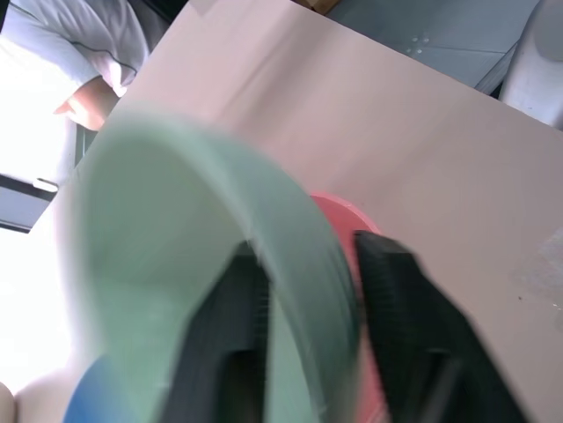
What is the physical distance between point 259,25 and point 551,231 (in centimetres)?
34.4

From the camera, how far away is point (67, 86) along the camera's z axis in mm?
808

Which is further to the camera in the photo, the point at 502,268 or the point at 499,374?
the point at 502,268

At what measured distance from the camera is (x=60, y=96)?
0.82 meters

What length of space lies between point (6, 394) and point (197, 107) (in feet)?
1.39

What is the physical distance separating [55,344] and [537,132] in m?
0.55

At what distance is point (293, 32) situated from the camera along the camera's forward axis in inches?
13.33

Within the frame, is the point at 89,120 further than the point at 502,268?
Yes

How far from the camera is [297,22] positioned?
1.108 feet

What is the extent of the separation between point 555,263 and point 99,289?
0.681 ft

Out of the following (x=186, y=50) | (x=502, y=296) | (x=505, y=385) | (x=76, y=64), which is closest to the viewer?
(x=505, y=385)

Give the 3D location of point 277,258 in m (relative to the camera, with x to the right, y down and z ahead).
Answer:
(-0.001, 0.009, 0.068)

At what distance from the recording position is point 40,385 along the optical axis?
0.44 m

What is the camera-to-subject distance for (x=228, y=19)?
1.413 feet

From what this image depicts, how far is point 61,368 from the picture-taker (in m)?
0.42

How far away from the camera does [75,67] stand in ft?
2.65

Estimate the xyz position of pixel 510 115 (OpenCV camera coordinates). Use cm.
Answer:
(12.6, -5.4, 18.9)

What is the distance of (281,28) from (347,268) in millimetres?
335

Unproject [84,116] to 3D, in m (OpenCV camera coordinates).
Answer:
(-0.476, -0.234, 0.830)

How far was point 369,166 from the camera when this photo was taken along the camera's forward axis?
0.24 meters

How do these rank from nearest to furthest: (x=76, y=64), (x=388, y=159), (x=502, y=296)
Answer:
1. (x=502, y=296)
2. (x=388, y=159)
3. (x=76, y=64)

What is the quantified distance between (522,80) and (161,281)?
1.291 feet
